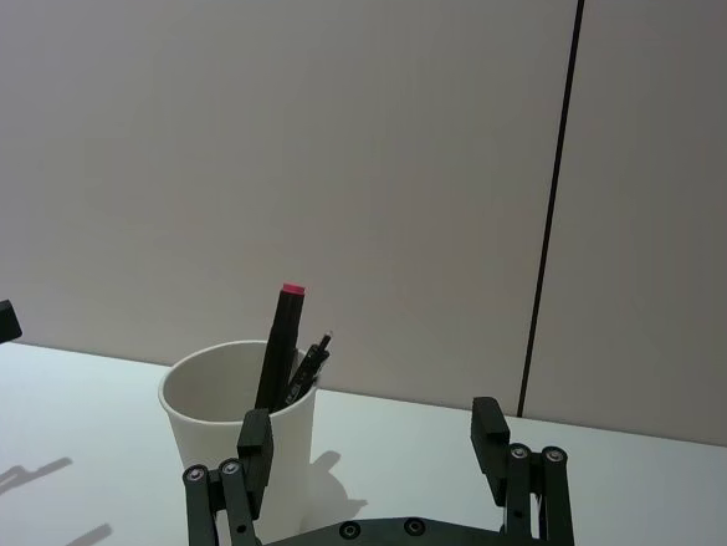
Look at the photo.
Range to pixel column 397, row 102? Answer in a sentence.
The depth of pixel column 397, row 102 is 0.367 meters.

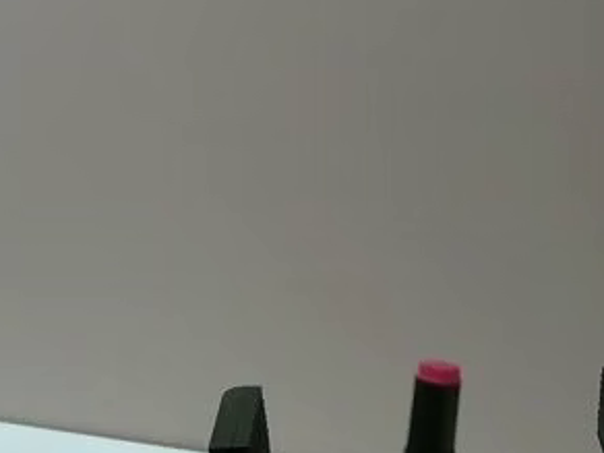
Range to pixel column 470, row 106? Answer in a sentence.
The depth of pixel column 470, row 106 is 0.349 meters.

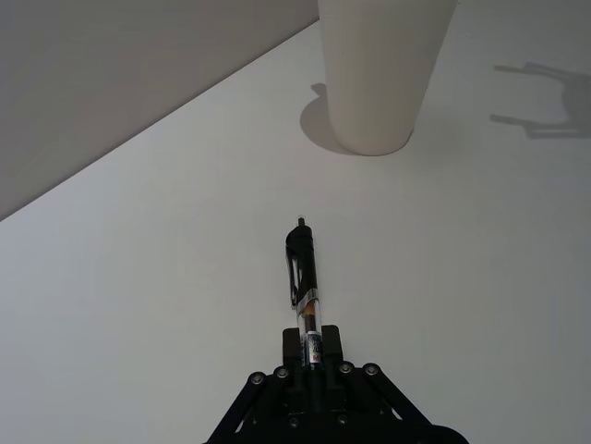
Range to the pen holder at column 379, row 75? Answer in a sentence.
The depth of the pen holder at column 379, row 75 is 0.218 meters.

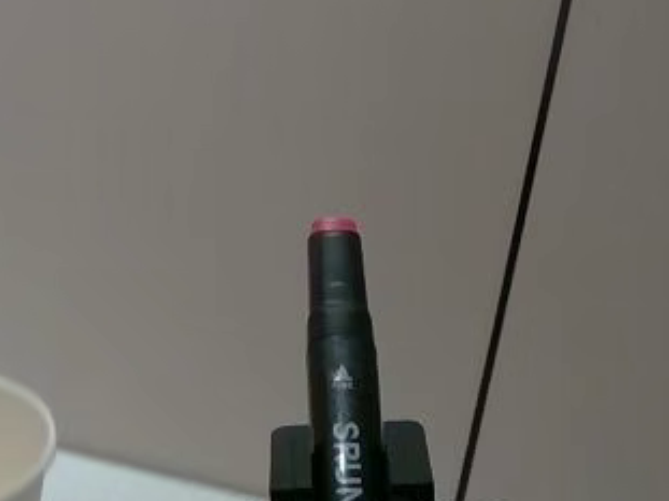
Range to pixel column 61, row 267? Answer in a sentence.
The depth of pixel column 61, row 267 is 0.429 meters.

